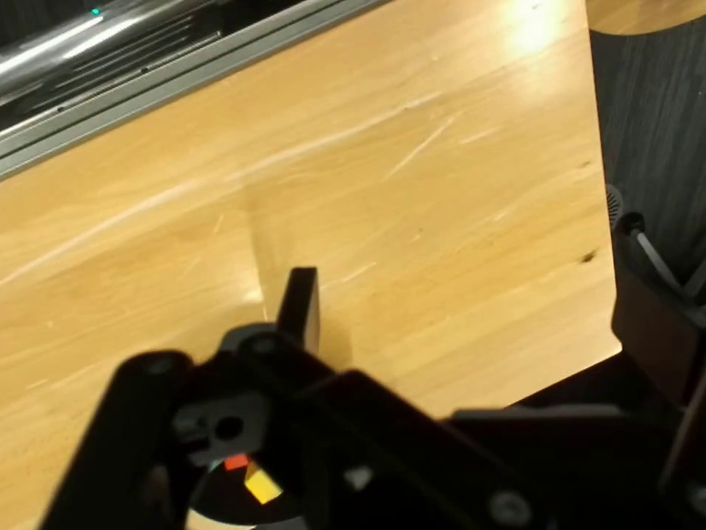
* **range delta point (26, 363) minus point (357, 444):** 36.3 cm
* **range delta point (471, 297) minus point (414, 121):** 10.9 cm
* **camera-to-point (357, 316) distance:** 50.1 cm
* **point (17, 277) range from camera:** 40.8 cm
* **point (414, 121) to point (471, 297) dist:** 19.1 cm
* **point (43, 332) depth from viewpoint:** 43.6 cm
